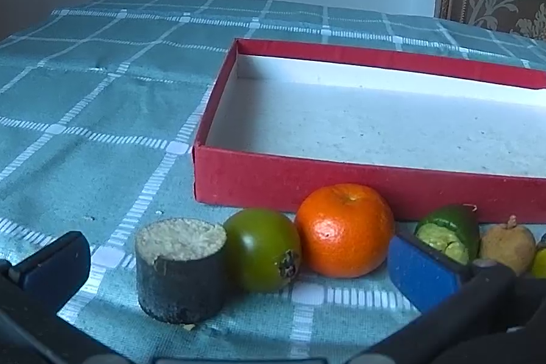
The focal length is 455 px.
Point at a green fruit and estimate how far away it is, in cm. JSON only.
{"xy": [263, 248], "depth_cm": 16.9}
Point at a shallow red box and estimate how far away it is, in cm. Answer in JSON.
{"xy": [405, 187], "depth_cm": 20.7}
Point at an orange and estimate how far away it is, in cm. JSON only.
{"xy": [345, 229], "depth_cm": 17.6}
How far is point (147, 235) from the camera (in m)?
0.165
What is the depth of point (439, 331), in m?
0.068
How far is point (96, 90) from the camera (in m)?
0.360
